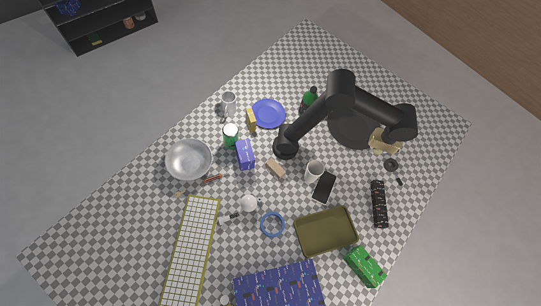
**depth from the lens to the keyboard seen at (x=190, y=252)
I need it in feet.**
3.3 ft

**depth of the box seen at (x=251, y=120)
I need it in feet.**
3.9 ft

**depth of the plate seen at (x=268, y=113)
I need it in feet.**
4.3 ft

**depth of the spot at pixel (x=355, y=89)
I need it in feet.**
2.8 ft

